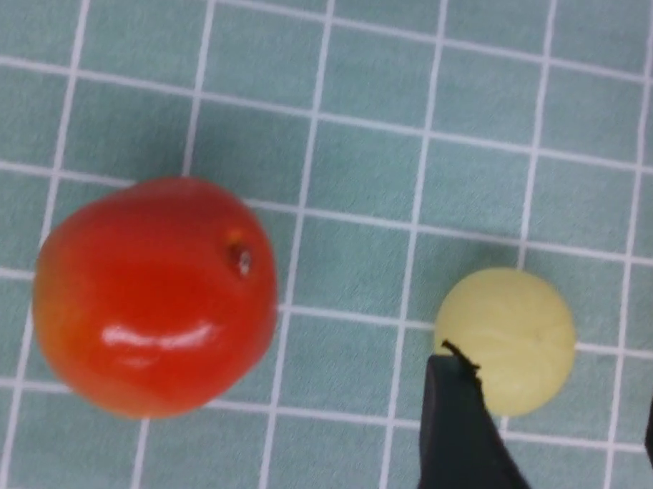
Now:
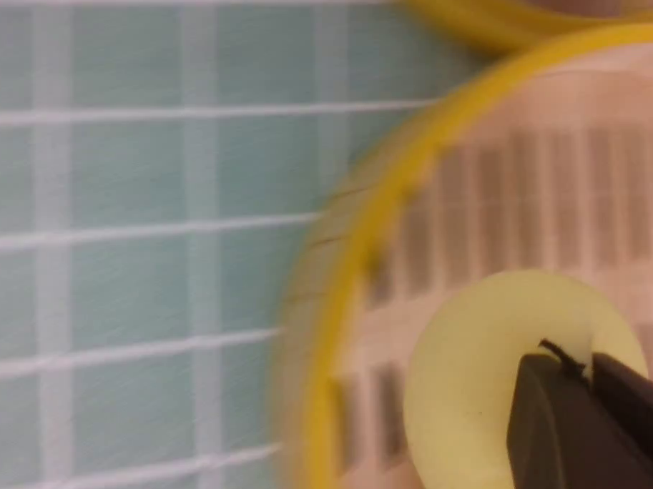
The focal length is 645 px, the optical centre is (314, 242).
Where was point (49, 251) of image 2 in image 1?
[540, 161]
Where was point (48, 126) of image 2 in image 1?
[556, 70]
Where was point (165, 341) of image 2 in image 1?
[607, 250]
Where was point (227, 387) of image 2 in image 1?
[644, 298]
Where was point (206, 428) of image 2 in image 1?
[624, 325]
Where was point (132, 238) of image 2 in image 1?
[598, 166]
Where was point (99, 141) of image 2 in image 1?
[588, 89]
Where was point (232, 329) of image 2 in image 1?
out of view
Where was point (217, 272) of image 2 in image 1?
[652, 208]
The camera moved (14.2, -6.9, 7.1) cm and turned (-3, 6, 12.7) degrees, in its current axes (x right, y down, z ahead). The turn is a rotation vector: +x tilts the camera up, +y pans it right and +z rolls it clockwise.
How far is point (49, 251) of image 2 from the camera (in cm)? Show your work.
In image 1: (540, 161)
Lens distortion: small
Corrected for the turn = (540, 161) rotated by (3, -6, -12.7) degrees = (443, 90)
Shift in x = 443 − 49 = 394 px
Pixels from centre = 443 − 314 = 129 px
Depth = (focal length × move right − pixels from centre × move ahead) ÷ shift = (645 × 14.2 − 129 × 7.1) ÷ 394 = (9159 − 915.9) ÷ 394 = 8243.1 ÷ 394 = 20.9 cm
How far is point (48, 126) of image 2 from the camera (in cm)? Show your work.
In image 1: (556, 70)
Lens distortion: small
Corrected for the turn = (556, 70) rotated by (3, -6, -12.7) degrees = (439, -2)
Shift in x = 439 − 48 = 391 px
Pixels from centre = 439 − 314 = 125 px
Depth = (focal length × move right − pixels from centre × move ahead) ÷ shift = (645 × 14.2 − 125 × 7.1) ÷ 391 = (9159 − 887.5) ÷ 391 = 8271.5 ÷ 391 = 21.2 cm
